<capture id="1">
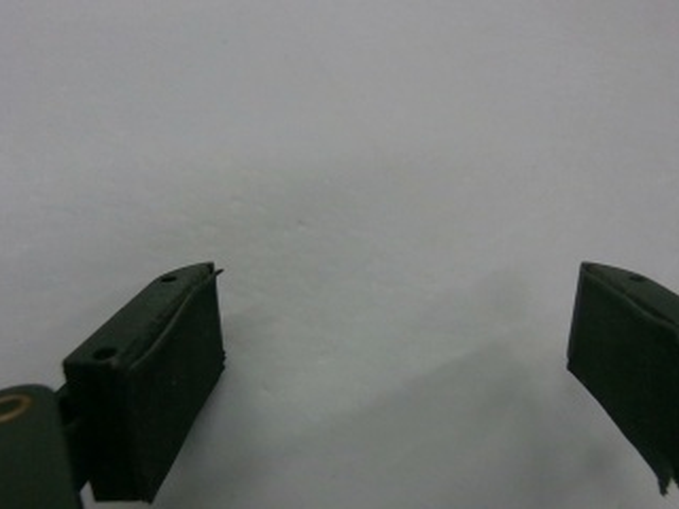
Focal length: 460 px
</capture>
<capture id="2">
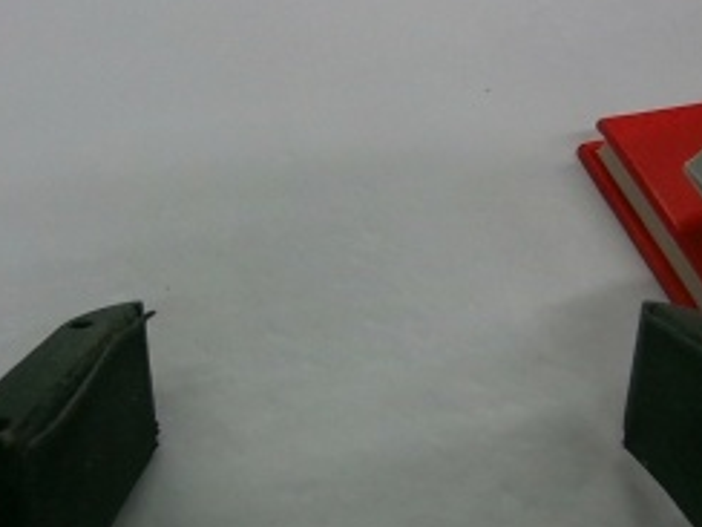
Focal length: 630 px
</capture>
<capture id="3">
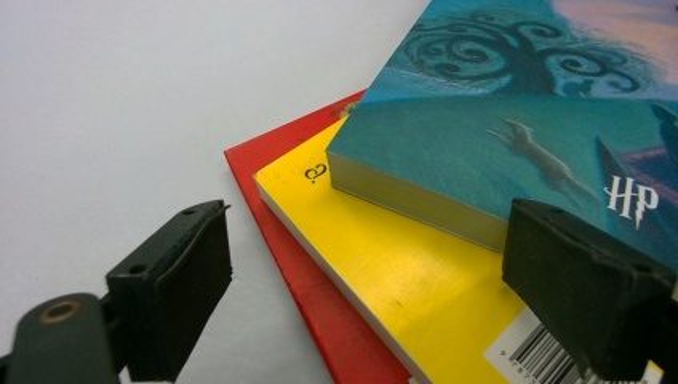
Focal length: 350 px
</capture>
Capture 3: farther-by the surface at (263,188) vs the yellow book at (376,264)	0.8 in.
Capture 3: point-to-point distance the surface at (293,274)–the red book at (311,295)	0.4 in.
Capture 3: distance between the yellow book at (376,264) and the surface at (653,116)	4.3 in.
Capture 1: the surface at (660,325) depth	2.6 in.
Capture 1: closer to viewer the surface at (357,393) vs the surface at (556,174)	The surface at (357,393).
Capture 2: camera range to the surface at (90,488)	2.7 in.
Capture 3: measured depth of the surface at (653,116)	4.7 in.
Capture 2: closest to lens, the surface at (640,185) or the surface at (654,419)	The surface at (654,419).
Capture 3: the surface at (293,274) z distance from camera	5.1 in.
